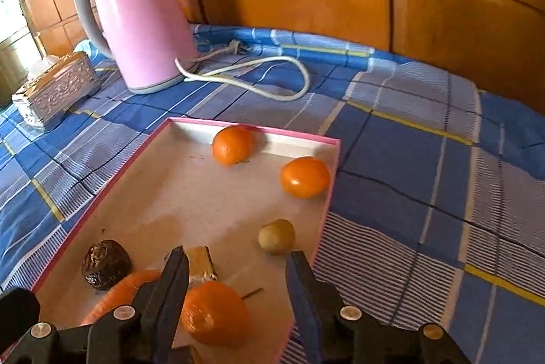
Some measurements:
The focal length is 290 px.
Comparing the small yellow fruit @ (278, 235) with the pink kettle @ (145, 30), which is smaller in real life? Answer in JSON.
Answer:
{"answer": "small yellow fruit"}
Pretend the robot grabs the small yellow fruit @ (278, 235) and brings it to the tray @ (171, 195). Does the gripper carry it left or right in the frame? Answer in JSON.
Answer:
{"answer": "left"}
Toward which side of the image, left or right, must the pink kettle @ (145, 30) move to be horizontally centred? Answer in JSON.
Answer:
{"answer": "right"}
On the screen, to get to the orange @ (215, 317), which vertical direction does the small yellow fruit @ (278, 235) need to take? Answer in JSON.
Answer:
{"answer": "down"}
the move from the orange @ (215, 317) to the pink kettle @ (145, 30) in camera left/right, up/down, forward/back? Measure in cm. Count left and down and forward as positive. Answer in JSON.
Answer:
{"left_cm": 13.0, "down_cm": -31.2, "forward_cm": 23.8}
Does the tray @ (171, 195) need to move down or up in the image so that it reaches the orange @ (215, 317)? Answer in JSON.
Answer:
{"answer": "down"}
